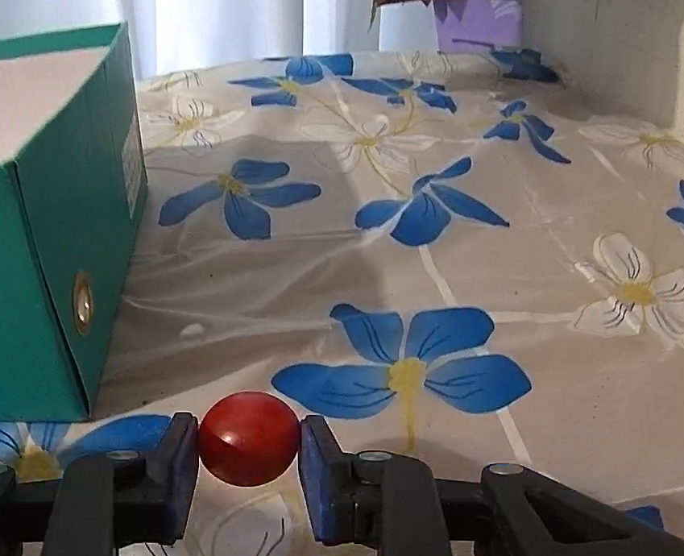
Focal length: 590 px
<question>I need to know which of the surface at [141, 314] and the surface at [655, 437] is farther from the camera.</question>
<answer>The surface at [141, 314].</answer>
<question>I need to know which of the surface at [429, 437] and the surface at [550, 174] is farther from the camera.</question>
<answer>The surface at [550, 174].</answer>
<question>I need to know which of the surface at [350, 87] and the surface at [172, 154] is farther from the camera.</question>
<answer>The surface at [350, 87].</answer>
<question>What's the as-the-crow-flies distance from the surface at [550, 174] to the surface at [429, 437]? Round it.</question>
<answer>Roughly 26 cm.</answer>
